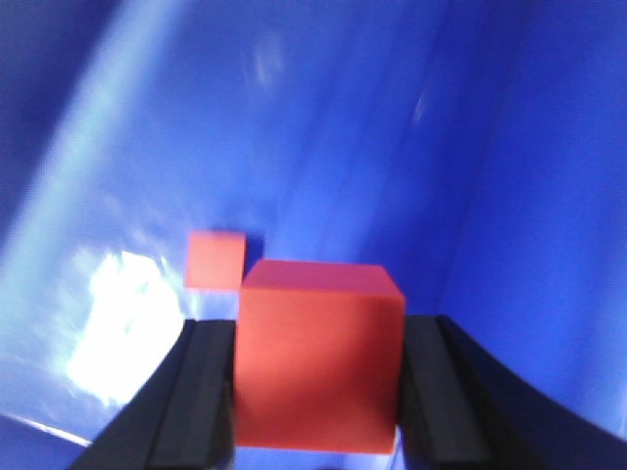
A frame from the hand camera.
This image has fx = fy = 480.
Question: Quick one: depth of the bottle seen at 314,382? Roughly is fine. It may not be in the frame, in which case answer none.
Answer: none

Question: From the camera's point of view, which is nearer: the surface at 402,117 or the red cube seen at 319,376? It may not be in the frame, in which case answer none.
Answer: The nearer one is the red cube seen at 319,376.

Question: How far is the surface at 559,164 from where the picture was taken? Roughly is fine.
Answer: Roughly 27 cm from the viewpoint.

